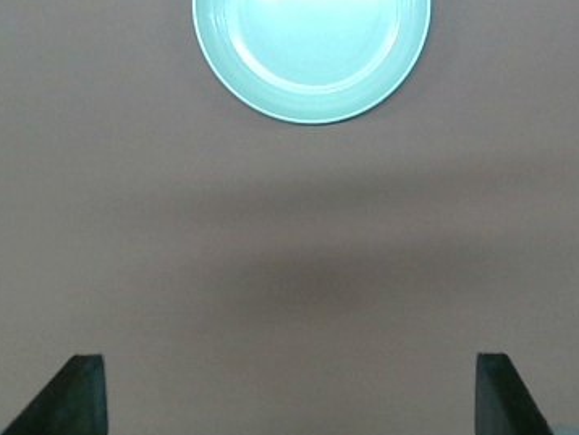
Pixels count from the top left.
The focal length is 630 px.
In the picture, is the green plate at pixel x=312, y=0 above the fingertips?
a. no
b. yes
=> b.
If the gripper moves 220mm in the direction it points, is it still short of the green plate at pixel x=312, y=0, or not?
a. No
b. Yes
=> b.
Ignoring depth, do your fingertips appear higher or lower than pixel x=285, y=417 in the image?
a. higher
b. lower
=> a.
